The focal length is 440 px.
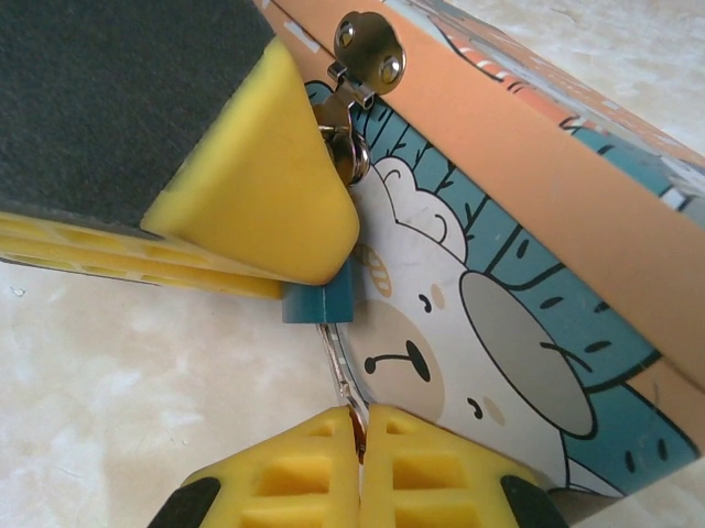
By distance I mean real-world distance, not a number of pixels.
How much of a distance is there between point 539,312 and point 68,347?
178 millimetres

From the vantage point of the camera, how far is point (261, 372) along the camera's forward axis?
0.548 ft

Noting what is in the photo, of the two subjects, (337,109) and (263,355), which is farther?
(263,355)

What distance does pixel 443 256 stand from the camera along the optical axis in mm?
80

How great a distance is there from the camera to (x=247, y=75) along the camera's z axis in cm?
6.2

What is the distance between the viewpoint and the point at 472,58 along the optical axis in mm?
76

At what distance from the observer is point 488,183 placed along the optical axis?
0.07m

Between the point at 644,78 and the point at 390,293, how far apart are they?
0.31m

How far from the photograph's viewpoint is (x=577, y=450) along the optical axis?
6.7 cm

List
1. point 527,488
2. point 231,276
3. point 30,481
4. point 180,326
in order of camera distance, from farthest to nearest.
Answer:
point 180,326 → point 30,481 → point 231,276 → point 527,488

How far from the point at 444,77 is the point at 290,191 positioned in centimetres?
3.6

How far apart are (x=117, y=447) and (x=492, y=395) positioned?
136mm

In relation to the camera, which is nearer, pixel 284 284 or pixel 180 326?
pixel 284 284

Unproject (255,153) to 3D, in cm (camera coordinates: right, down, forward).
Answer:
(-1.4, -1.7, 6.2)

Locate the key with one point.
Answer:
[339,375]

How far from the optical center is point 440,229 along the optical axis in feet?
0.26

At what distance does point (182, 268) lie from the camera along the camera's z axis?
0.295 feet

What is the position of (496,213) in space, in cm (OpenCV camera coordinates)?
(2.4, -0.9, 7.4)
